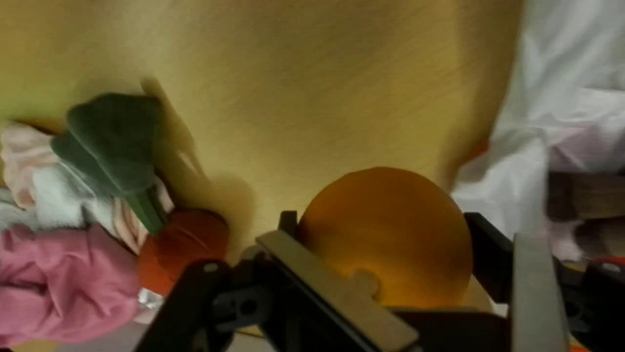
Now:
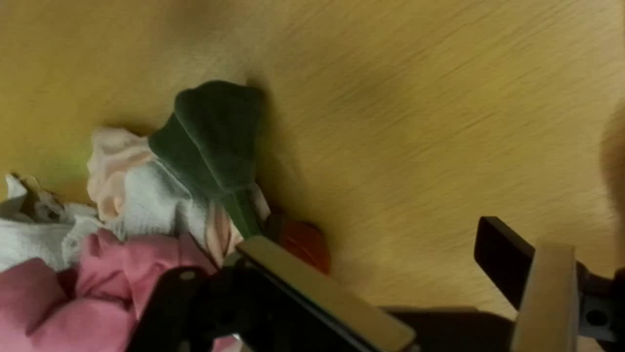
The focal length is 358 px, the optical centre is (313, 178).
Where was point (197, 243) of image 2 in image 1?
[108, 233]
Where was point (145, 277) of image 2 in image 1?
[57, 267]
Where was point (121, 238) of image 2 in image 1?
[35, 230]
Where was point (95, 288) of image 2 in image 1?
[13, 276]
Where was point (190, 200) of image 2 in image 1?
[94, 200]
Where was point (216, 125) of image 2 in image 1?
[111, 136]
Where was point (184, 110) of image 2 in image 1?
[77, 124]
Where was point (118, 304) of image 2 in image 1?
[34, 290]
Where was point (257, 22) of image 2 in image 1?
[145, 36]
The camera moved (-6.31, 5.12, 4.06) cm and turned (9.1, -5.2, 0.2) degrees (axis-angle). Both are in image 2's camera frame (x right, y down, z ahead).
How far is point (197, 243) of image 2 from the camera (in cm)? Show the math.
In image 1: (108, 233)
Lens distortion: small
Without the rotation = (108, 233) rotated by (-9.1, 5.2, -0.2) degrees = (143, 290)
Disparity in x = 143 − 197 = -54 px
Pixels from centre = 143 − 313 = -170 px
Depth = (focal length × move right − pixels from centre × move ahead) / disparity = (358 × (-6.31) − (-170) × 4.06) / (-54) = (-2258.98 − (-690.2)) / (-54) = -1568.78 / (-54) = 29.1 cm
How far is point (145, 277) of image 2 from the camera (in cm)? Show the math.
In image 1: (57, 267)
Lens distortion: small
Without the rotation = (57, 267) rotated by (-9.1, 5.2, -0.2) degrees = (92, 324)
Disparity in x = 92 − 145 = -53 px
Pixels from centre = 92 − 313 = -221 px
Depth = (focal length × move right − pixels from centre × move ahead) / disparity = (358 × (-6.31) − (-221) × 4.06) / (-53) = (-2258.98 − (-897.26)) / (-53) = -1361.72 / (-53) = 25.7 cm
